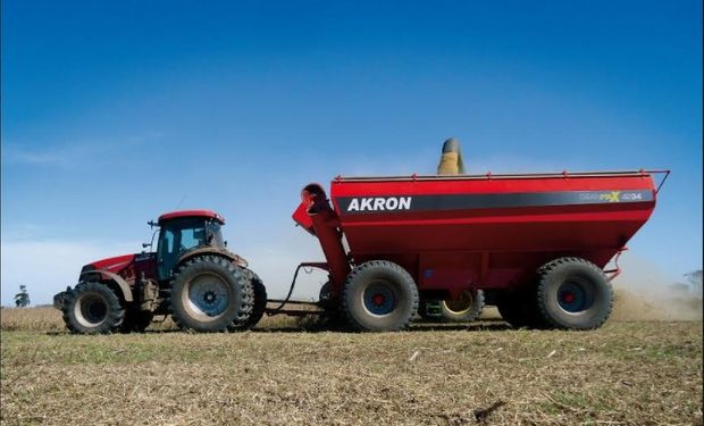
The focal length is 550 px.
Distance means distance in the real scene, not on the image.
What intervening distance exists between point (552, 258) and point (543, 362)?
13.8 feet

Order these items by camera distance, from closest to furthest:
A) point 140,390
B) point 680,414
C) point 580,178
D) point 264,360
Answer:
point 680,414 → point 140,390 → point 264,360 → point 580,178

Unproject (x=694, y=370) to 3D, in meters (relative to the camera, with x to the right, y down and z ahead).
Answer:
(2.93, 1.35, 4.68)

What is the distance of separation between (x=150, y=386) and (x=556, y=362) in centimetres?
373

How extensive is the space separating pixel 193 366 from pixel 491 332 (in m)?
4.53

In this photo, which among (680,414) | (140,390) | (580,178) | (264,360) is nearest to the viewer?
(680,414)

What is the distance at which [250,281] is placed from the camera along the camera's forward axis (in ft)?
31.6

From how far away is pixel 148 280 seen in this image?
9.78 meters

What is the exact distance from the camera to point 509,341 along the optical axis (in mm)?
6770

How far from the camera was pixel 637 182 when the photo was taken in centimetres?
863

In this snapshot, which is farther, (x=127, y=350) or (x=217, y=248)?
(x=217, y=248)

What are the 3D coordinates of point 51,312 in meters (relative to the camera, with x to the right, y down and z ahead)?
(-8.84, 2.94, 16.06)

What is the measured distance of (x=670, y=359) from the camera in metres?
5.24

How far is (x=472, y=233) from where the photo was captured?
8.84 meters

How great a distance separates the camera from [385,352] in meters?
6.14

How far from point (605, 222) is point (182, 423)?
728 centimetres

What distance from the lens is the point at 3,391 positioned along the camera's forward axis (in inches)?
190

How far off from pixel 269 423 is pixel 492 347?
140 inches

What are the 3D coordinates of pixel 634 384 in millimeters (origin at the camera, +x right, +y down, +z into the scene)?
(2215, 1346, 4281)

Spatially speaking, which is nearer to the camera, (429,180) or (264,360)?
(264,360)

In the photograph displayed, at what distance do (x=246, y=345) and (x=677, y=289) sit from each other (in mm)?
5924

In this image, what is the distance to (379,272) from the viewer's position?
28.5 feet
